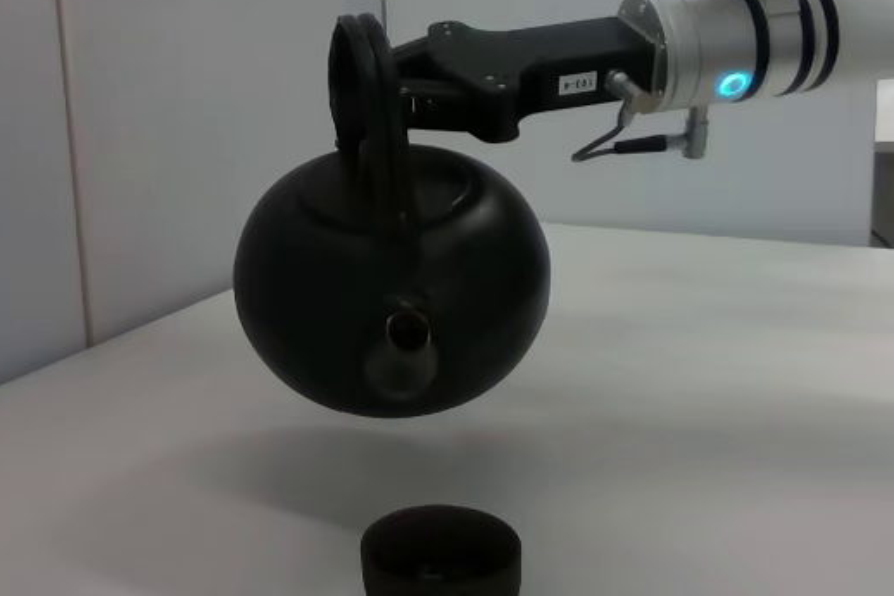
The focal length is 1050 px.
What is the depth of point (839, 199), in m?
0.793
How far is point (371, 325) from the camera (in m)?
0.367
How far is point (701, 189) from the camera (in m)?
0.844
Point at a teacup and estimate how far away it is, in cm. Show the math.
Pixel: (440, 555)
Endpoints: (361, 550), (520, 550)
Size in the image = 520 - 361 = 159 px
Actual size: about 5.0 cm
Distance from the camera = focal length * actual size / size in the image = 1050 * 5.0 / 159 = 33.0 cm
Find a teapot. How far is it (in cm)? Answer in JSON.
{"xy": [390, 278], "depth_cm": 36.7}
